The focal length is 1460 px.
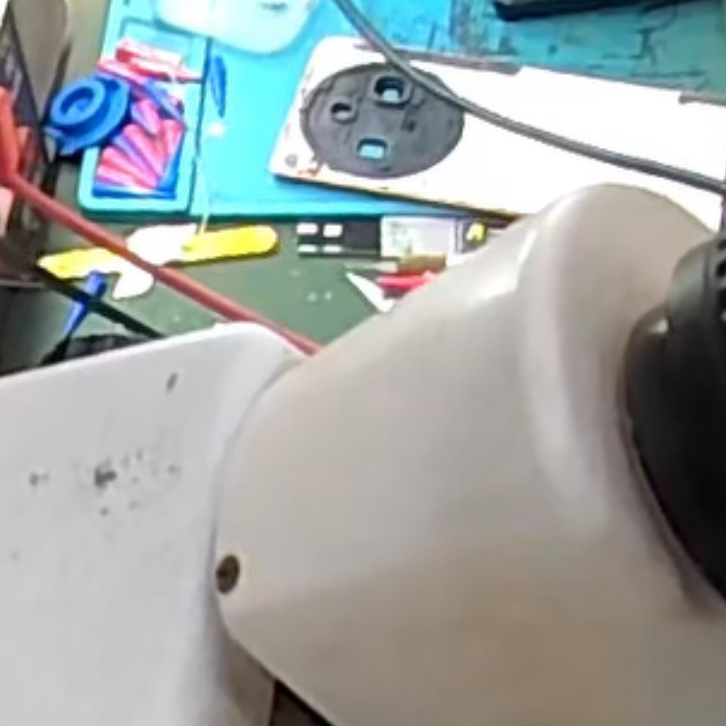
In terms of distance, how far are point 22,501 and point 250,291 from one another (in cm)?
33.2

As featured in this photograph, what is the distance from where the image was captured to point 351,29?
1.827 feet

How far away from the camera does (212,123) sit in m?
0.535

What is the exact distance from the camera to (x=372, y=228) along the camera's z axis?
50.6cm

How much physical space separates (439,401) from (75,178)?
1.308 feet

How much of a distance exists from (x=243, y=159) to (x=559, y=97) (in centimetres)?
12.1

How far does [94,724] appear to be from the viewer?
0.467ft

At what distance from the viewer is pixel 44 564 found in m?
0.159

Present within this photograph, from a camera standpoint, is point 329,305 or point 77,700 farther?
point 329,305

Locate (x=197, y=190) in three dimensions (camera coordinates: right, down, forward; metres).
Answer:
(-0.059, -0.061, 0.514)

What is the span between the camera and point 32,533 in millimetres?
163

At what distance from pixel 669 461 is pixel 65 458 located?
73 millimetres

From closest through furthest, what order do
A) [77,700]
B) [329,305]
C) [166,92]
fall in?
1. [77,700]
2. [329,305]
3. [166,92]

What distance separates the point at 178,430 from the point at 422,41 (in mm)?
420

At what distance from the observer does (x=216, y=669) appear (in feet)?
0.473

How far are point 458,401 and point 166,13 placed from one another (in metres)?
0.448

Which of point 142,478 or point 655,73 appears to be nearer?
point 142,478

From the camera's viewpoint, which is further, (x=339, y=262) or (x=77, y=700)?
(x=339, y=262)

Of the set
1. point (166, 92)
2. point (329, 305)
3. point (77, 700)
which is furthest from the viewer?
point (166, 92)

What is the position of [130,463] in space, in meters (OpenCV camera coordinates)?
(-0.026, 0.011, 0.162)

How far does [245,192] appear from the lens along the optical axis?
0.513m

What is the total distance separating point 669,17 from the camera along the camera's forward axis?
56.1 centimetres

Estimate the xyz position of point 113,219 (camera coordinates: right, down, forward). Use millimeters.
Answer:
(-88, -51, 508)
